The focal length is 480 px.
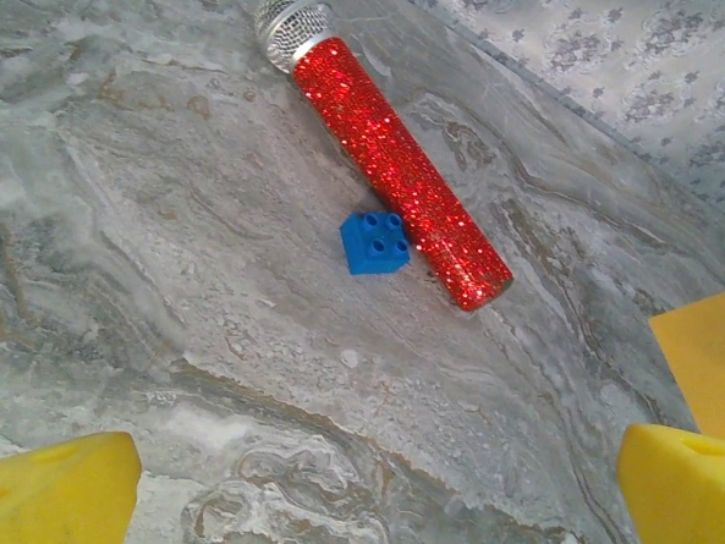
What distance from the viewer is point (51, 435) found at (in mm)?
186

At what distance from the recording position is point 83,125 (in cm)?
24.1

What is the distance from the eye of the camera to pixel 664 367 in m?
0.40

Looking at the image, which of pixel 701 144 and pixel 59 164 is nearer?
pixel 59 164

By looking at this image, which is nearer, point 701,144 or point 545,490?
point 545,490

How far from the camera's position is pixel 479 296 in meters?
0.29

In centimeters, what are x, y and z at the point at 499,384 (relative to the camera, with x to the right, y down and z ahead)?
(8.8, 7.2, 30.6)

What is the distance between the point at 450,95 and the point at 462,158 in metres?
0.06

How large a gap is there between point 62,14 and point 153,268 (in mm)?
154

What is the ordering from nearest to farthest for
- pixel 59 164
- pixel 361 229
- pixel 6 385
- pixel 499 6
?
pixel 6 385 → pixel 59 164 → pixel 361 229 → pixel 499 6

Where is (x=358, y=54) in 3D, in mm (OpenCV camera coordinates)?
(-3, -166, 366)

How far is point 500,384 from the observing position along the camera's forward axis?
307 mm

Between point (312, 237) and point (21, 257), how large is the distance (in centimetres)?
14.0

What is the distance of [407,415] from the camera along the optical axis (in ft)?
0.87

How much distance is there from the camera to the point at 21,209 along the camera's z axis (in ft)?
0.70

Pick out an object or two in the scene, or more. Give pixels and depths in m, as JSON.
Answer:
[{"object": "paper", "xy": [712, 353], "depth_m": 0.448}, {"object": "red cylinder", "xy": [391, 164], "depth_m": 0.288}]

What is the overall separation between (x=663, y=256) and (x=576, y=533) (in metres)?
0.31

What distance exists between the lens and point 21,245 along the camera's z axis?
20.7cm
